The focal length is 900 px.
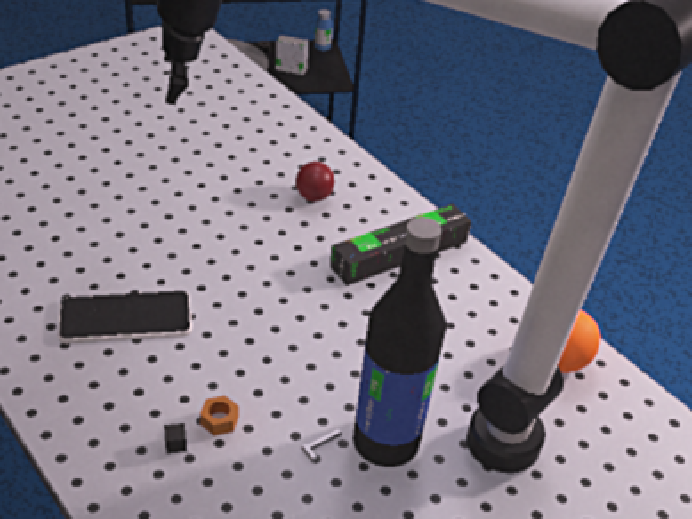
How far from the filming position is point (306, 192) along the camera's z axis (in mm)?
1292

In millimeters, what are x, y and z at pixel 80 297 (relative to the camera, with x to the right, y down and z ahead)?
(-331, 48, 1122)

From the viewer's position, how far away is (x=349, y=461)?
97.1 cm

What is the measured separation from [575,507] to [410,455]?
0.602ft

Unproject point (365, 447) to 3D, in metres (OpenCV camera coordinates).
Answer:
(0.022, 0.203, 0.962)

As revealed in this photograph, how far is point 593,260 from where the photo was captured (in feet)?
2.605

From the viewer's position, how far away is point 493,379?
0.924m

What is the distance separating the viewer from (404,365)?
86.3 cm

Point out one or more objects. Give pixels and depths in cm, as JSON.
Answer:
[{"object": "nut", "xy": [217, 407], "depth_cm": 100.2}, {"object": "box", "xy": [390, 242], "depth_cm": 120.2}, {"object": "phone", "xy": [125, 317], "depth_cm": 110.2}, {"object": "ball", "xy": [315, 182], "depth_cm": 128.3}]

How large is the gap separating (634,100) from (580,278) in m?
0.177

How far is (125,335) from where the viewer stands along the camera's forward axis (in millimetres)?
1079

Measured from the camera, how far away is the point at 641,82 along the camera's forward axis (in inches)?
26.29

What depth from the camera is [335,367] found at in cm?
107.7

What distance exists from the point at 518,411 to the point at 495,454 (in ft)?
0.239
